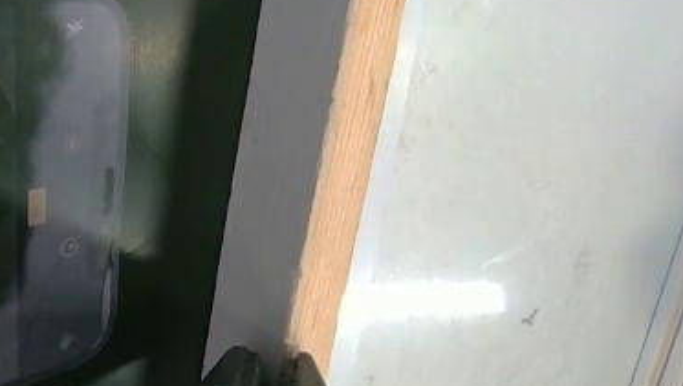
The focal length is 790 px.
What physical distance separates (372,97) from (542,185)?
12.2cm

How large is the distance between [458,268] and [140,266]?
0.375ft

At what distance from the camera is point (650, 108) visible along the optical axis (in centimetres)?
31.3

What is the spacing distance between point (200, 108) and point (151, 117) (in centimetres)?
1.1

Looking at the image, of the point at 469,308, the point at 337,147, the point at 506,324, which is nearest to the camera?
the point at 337,147

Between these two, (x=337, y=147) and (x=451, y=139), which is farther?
(x=451, y=139)

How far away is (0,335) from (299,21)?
74 mm

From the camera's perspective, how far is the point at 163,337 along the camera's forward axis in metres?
0.149

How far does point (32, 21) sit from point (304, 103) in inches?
1.94

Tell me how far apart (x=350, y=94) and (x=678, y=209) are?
0.946ft

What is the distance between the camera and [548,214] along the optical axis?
0.880 feet

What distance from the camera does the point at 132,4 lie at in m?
0.125

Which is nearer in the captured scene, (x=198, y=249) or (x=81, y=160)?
(x=81, y=160)

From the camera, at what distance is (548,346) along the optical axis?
1.006ft

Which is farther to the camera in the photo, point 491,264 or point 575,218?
point 575,218

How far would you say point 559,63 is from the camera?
0.798ft

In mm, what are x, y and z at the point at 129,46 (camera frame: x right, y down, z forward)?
(-34, -23, 127)

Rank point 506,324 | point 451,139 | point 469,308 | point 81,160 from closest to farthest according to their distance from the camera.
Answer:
1. point 81,160
2. point 451,139
3. point 469,308
4. point 506,324

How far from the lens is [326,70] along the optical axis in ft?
0.465

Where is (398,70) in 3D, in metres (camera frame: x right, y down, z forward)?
(0.012, -0.027, 0.181)

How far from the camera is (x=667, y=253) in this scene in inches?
15.53

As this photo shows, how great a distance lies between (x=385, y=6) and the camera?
0.150m

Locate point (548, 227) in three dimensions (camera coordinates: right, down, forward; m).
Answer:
(0.069, 0.012, 0.271)
